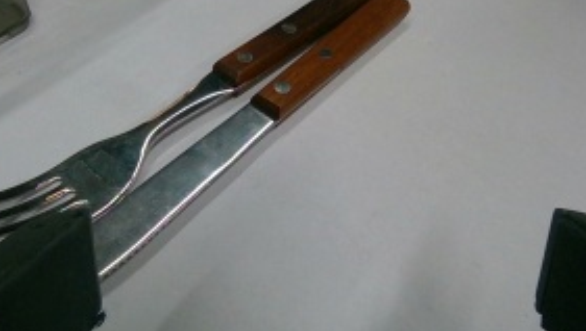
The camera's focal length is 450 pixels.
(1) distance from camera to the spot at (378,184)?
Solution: approximately 0.151 m
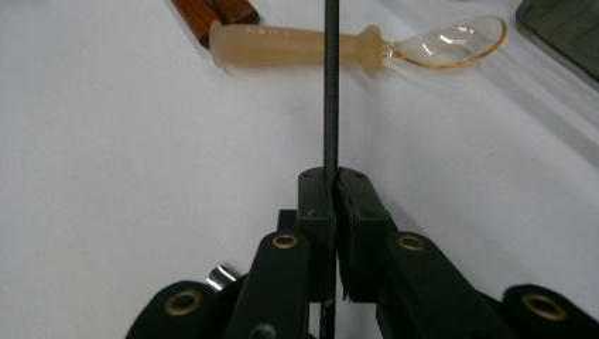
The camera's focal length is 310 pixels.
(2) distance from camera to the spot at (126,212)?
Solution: approximately 0.132 m
